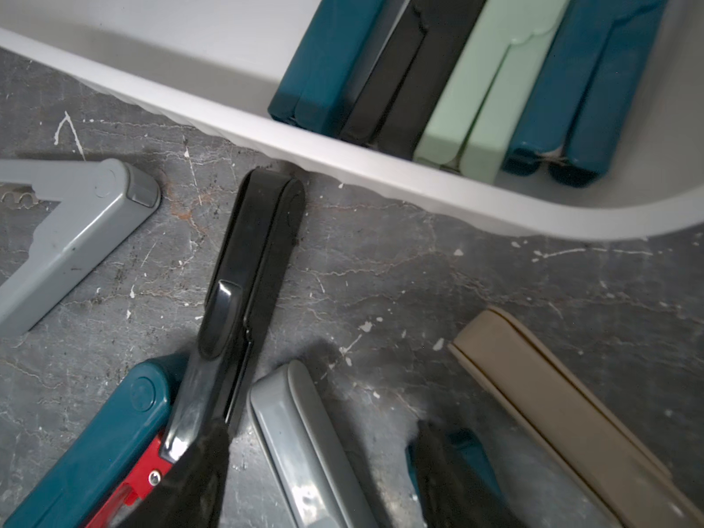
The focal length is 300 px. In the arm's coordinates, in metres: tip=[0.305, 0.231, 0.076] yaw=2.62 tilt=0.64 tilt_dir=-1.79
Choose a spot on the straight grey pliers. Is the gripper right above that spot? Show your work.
Straight grey pliers: pixel (298, 438)
Spot straight below the gripper: (353, 385)
Offset right in the image ~ -0.021 m
Offset up in the image ~ -0.016 m
Image right, in the arm's axes = (cos(yaw), sin(yaw)) = (cos(2.62), sin(2.62)) = (-0.867, 0.498)
Image up, in the arm's axes = (-sin(yaw), cos(yaw)) = (-0.498, -0.867)
Move = offset right * image right + offset up * image up = -0.021 * (-0.867, 0.498) + (-0.016) * (-0.498, -0.867) = (0.026, 0.003) m
Goal = tip + move = (0.305, 0.231) + (0.026, 0.003) = (0.331, 0.234) m
Length of the move = sqrt(0.026**2 + 0.003**2) = 0.026 m
Lined up (within 0.02 m)? 0.026 >= 0.02, so no
